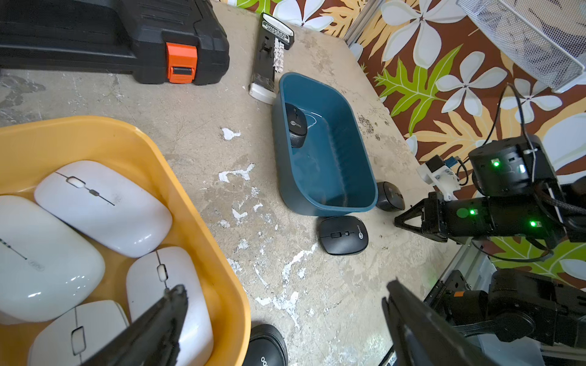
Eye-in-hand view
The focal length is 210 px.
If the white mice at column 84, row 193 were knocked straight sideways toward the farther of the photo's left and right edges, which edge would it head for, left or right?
right

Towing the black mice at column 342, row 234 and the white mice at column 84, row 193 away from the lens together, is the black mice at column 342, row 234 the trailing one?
no

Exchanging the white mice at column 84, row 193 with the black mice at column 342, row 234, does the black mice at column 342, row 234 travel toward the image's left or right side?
left

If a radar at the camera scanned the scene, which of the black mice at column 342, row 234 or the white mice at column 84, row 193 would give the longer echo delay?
the black mice

